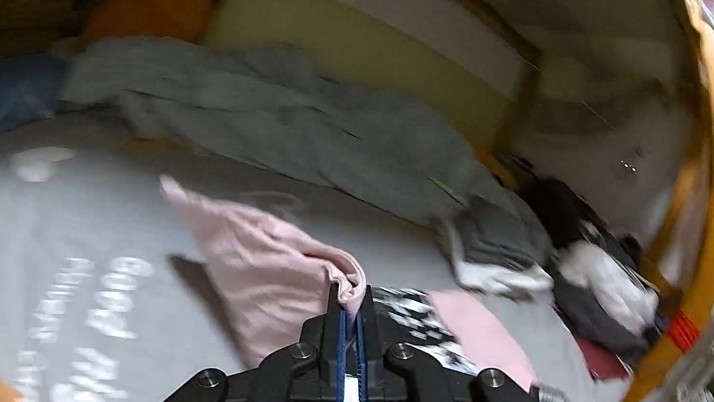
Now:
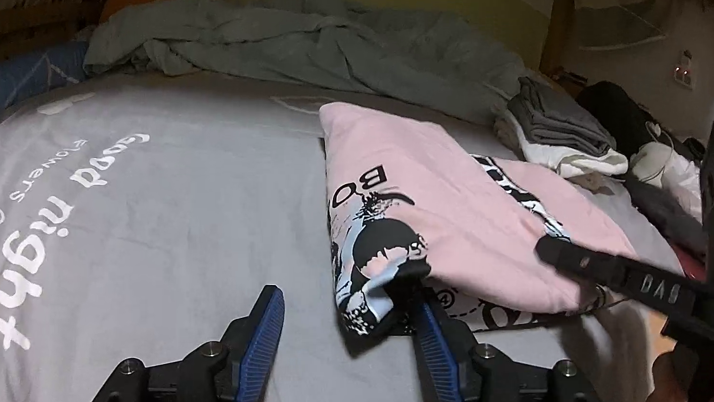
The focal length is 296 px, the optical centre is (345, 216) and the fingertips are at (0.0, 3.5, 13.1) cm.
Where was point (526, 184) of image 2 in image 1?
[451, 321]
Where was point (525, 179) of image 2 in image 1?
[453, 312]
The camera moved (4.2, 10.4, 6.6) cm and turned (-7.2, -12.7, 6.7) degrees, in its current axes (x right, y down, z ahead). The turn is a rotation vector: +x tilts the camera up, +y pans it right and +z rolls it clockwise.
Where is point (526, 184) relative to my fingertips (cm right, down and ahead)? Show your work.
In image 1: (451, 321)
Lens distortion: too large to triangulate
Estimated depth ≈ 26.1 cm
Right of the camera ≈ 18.6 cm
Down from the camera ≈ -3.3 cm
From the fingertips = (right, down, depth) - fingertips = (18.6, -3.3, 26.1) - (0.0, 3.5, 13.1) = (18.6, -6.8, 13.0) cm
Between the fingers? no
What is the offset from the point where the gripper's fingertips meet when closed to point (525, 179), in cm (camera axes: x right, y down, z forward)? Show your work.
In image 1: (453, 312)
Lens distortion: too large to triangulate
Estimated depth ≈ 27.0 cm
Right of the camera ≈ 19.2 cm
Down from the camera ≈ -3.9 cm
From the fingertips = (right, down, depth) - fingertips = (19.2, -3.9, 27.0) - (0.0, 3.5, 13.1) = (19.2, -7.4, 13.9) cm
Between the fingers? no
